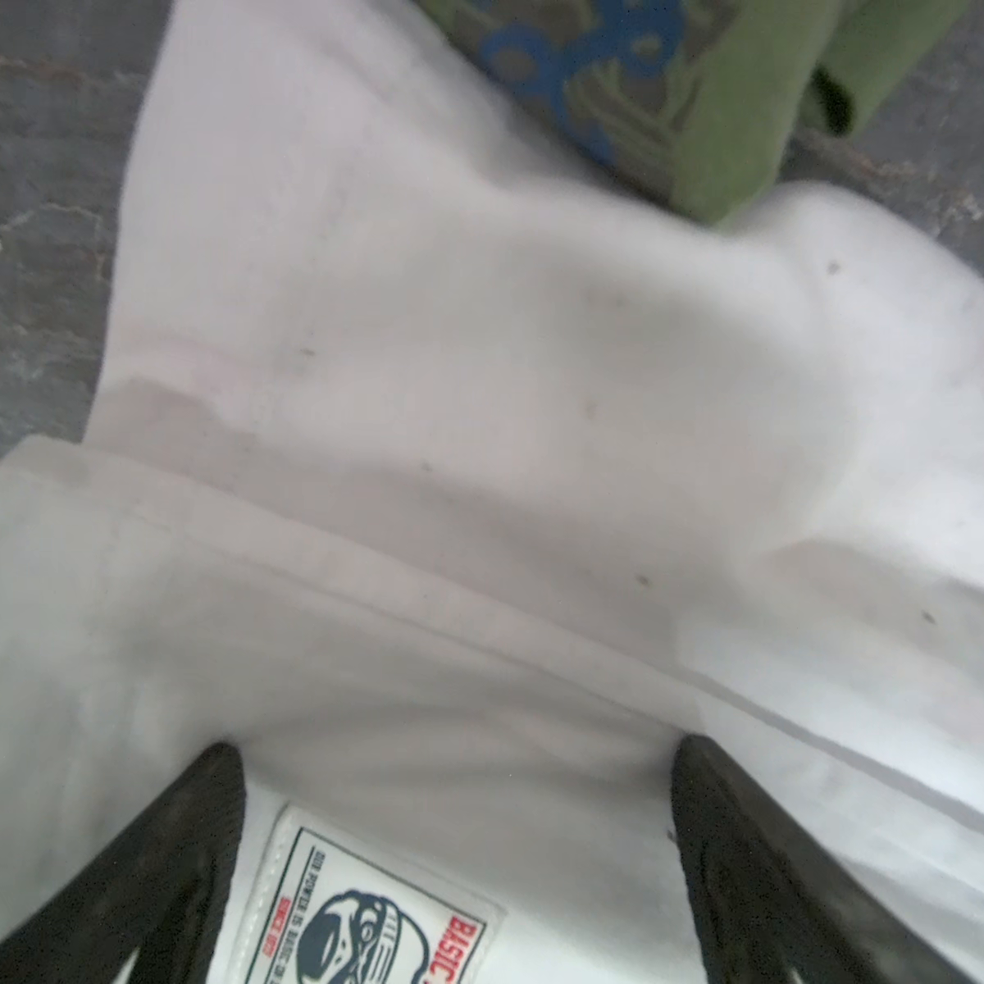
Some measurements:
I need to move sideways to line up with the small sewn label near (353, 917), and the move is two centimetres to the left.
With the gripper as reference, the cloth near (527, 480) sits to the right.
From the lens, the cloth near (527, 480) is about nine centimetres away.
